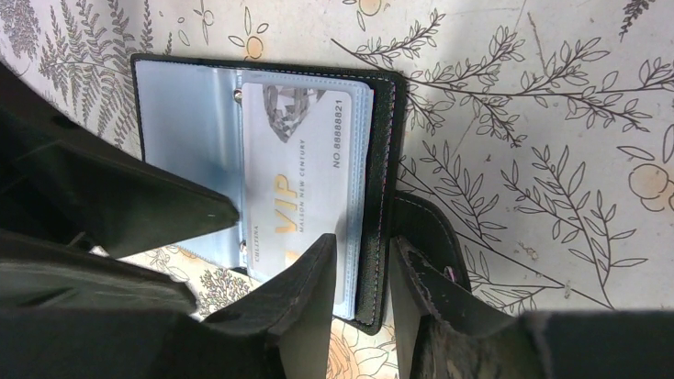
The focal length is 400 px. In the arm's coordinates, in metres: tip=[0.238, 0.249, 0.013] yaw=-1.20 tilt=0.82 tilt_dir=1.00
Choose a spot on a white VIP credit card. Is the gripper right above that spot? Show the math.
White VIP credit card: pixel (297, 117)
Spot straight below the gripper: (366, 241)
Offset right in the image ≈ -0.028 m
Offset up in the image ≈ 0.046 m
Image right, in the arm's axes = (cos(yaw), sin(yaw)) = (cos(-1.20), sin(-1.20)) = (0.362, -0.932)
Image up, in the arm's axes = (-sin(yaw), cos(yaw)) = (0.932, 0.362)
Move = offset right · image right + offset up · image up = -0.028 · (0.362, -0.932) + 0.046 · (0.932, 0.362) = (0.033, 0.043) m
Goal = tip + move = (0.238, 0.249) + (0.033, 0.043) = (0.271, 0.292) m
Distance to move = √(0.033² + 0.043²) = 0.054 m
Lined up (within 0.02 m)? 0.054 ≥ 0.02, so no
